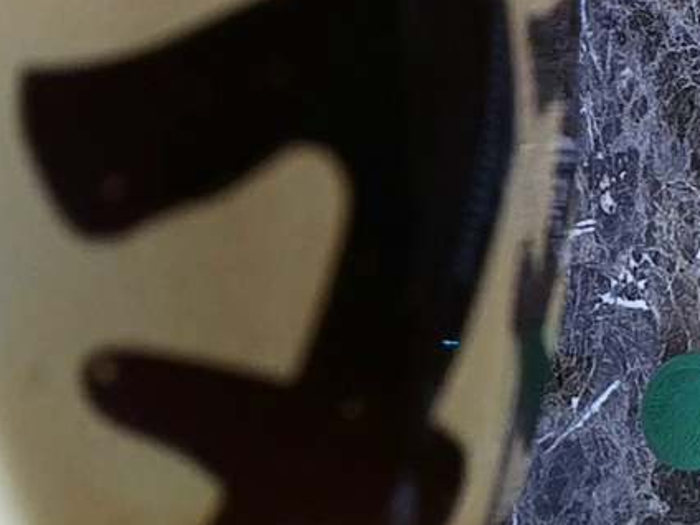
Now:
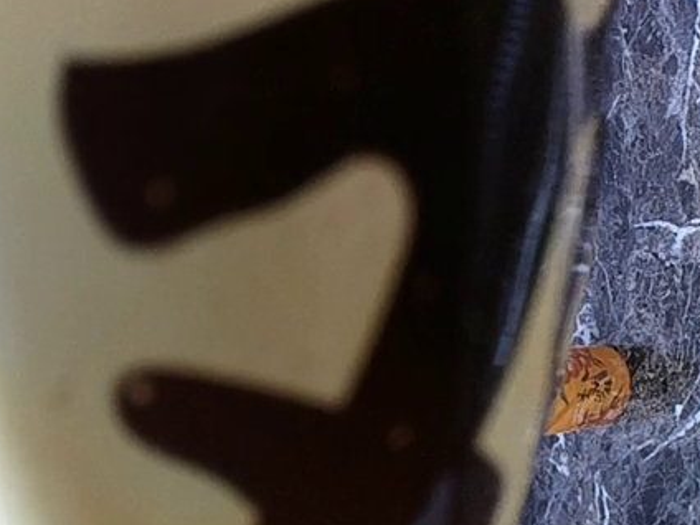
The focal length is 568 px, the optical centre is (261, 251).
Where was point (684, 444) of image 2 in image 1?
[582, 435]
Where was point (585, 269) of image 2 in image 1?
hidden
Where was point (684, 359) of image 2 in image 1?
[577, 353]
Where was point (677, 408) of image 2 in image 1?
[573, 401]
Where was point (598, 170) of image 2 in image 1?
hidden
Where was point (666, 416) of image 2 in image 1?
[563, 409]
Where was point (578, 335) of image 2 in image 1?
hidden
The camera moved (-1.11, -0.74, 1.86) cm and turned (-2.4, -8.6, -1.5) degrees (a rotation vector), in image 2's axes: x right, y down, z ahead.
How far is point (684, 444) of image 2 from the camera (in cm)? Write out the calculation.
Same point in image 1: (582, 435)
Lens distortion: too large to triangulate
Estimated depth ≈ 29.3 cm
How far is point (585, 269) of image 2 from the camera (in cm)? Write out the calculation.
Same point in image 1: hidden, so can't triangulate
Estimated depth ≈ 41.2 cm
